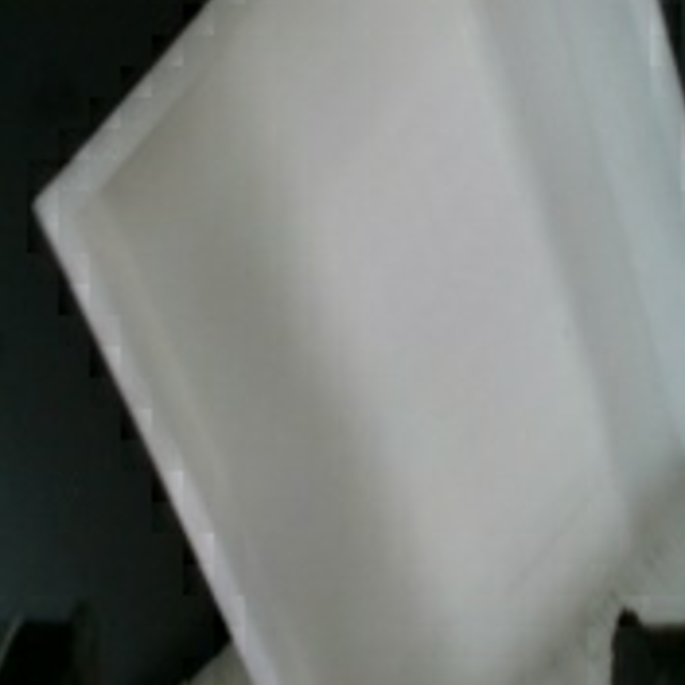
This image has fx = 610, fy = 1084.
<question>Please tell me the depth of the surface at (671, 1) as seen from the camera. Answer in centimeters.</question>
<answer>Close to 24.1 centimeters.</answer>
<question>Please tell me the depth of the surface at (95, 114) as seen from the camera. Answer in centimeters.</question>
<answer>Close to 20.4 centimeters.</answer>
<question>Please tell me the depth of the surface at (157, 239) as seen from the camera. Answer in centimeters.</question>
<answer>Close to 20.6 centimeters.</answer>
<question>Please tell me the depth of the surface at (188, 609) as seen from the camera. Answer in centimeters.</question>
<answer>Close to 23.4 centimeters.</answer>
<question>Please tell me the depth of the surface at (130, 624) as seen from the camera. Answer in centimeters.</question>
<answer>Close to 23.0 centimeters.</answer>
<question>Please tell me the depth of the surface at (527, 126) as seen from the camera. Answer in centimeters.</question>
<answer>Close to 22.2 centimeters.</answer>
